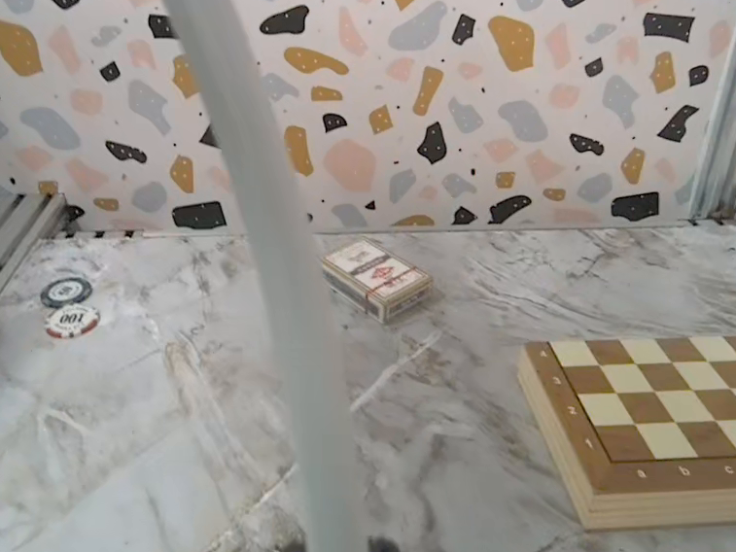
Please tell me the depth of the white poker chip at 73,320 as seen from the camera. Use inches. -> 20.5 inches.
